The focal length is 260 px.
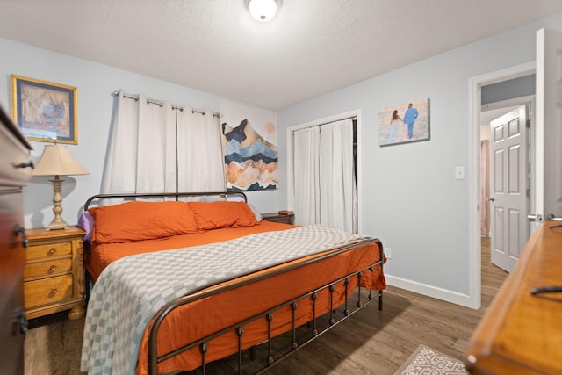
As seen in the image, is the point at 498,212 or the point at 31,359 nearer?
the point at 31,359

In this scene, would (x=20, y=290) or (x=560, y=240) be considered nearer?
(x=560, y=240)

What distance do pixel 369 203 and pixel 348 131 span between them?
964 millimetres

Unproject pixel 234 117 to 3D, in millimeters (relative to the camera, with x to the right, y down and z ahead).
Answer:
(-676, -1011, 3789)

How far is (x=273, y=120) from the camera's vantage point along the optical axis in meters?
4.34

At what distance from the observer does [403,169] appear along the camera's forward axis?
2.86 meters

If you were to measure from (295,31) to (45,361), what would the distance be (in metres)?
2.94

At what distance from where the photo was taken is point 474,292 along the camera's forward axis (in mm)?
2373

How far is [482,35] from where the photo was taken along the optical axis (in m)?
2.28

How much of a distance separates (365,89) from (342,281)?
2.35 m

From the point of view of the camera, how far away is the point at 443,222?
8.48 feet

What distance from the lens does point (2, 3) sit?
72.2 inches

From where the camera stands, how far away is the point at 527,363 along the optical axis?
232 mm

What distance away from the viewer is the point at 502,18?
6.68ft

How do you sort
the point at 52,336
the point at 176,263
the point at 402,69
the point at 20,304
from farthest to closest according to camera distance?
the point at 402,69, the point at 52,336, the point at 176,263, the point at 20,304

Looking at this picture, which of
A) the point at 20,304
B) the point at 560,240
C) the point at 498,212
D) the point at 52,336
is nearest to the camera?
the point at 560,240

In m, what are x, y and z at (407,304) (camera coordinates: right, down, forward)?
(1.18, 1.09, 2.46)

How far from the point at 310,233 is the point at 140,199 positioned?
192 cm

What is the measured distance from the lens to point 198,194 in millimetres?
3266

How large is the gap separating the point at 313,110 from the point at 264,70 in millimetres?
1123

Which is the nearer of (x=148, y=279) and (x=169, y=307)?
(x=169, y=307)

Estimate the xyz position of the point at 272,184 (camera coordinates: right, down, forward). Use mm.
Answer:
(-135, -43, 4273)

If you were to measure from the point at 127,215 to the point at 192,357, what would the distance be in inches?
66.0
